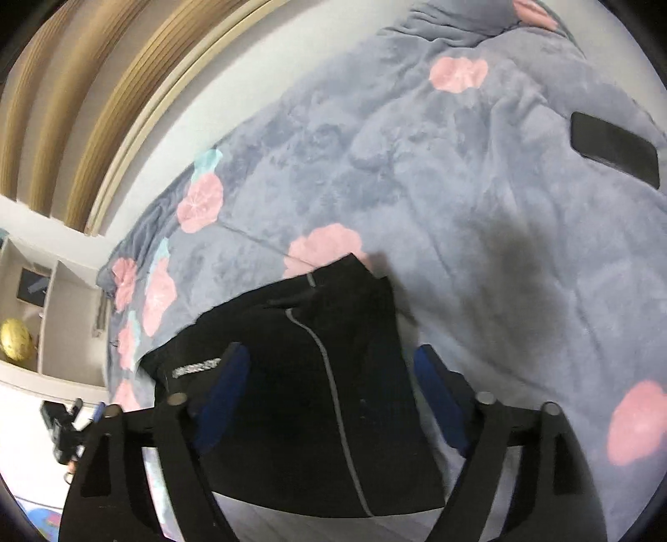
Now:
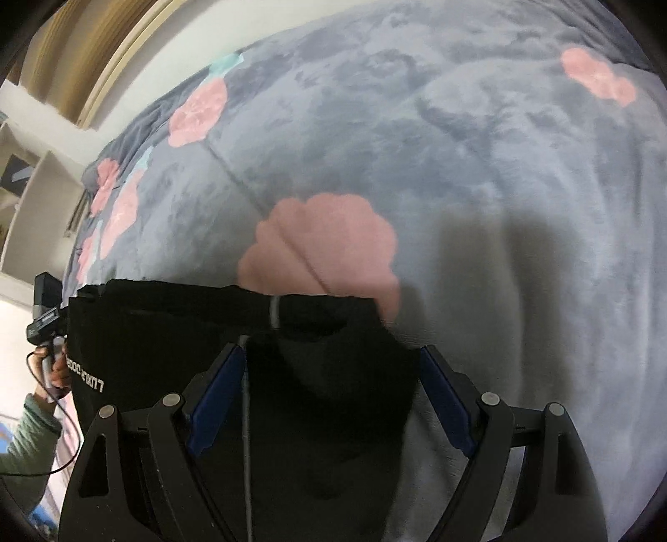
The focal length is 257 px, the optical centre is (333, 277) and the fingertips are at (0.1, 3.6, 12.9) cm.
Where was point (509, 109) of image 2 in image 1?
[398, 141]
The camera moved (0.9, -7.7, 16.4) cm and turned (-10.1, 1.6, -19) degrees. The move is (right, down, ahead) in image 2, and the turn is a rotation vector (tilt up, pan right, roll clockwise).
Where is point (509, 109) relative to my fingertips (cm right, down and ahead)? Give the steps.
In image 1: (398, 141)
Lens distortion: too large to triangulate
Depth ≈ 15.6 cm
Right of the camera ≈ 16.3 cm
Down from the camera ≈ -15.5 cm
From the fingertips = (right, down, depth) - fingertips = (16.3, -15.5, 15.6) - (0.1, 3.6, 12.9) = (16.2, -19.1, 2.7) cm
Is that point where the fingertips would close? no
